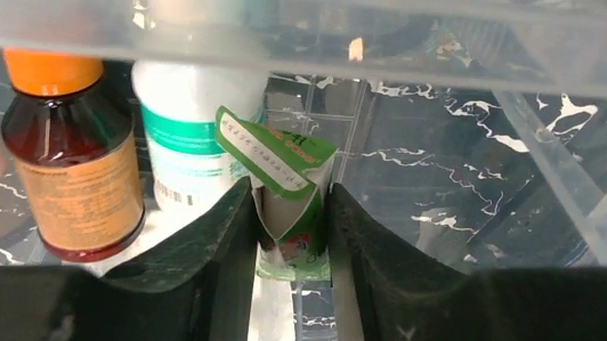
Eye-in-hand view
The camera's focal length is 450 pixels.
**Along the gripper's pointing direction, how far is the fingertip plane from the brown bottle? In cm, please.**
1.7

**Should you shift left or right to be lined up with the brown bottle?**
left

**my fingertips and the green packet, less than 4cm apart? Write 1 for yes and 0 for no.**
1

